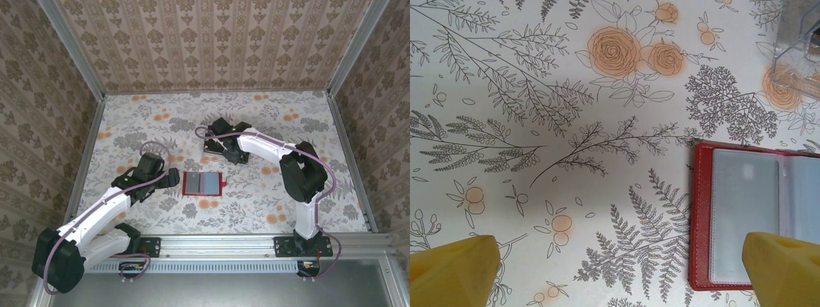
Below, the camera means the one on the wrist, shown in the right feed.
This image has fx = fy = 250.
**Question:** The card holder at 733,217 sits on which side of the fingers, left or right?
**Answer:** Going by the photo, right.

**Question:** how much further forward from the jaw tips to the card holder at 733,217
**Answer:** 7.3 centimeters from the fingertips.

